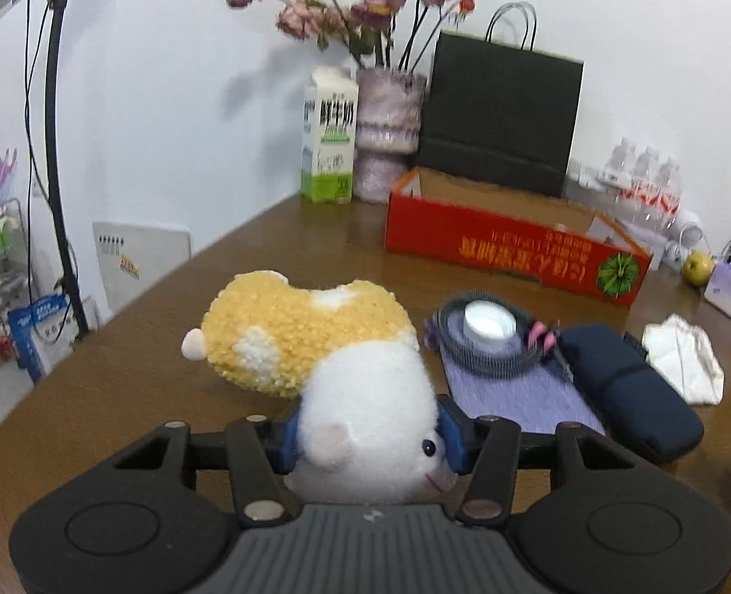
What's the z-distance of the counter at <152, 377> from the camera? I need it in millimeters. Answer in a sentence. The counter at <152, 377> is at a depth of 211 millimeters.
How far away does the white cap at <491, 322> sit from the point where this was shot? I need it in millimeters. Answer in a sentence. The z-distance from the camera to the white cap at <491, 322> is 267 millimeters.
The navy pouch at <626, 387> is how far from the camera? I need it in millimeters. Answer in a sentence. The camera depth at the navy pouch at <626, 387> is 200 millimeters.
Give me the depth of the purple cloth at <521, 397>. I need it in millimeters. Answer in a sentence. The purple cloth at <521, 397> is at a depth of 224 millimeters.
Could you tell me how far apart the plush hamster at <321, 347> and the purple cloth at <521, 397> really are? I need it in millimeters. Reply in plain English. Straight-line distance, the plush hamster at <321, 347> to the purple cloth at <521, 397>: 150 millimeters.
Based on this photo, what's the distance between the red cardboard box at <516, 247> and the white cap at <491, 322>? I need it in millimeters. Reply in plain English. Straight-line distance, the red cardboard box at <516, 247> to the white cap at <491, 322>: 164 millimeters.
